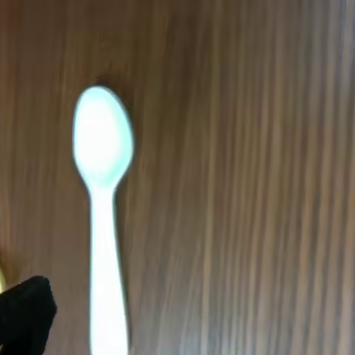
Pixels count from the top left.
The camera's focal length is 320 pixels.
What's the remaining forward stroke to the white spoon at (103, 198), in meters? 0.090 meters
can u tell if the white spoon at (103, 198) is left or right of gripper left
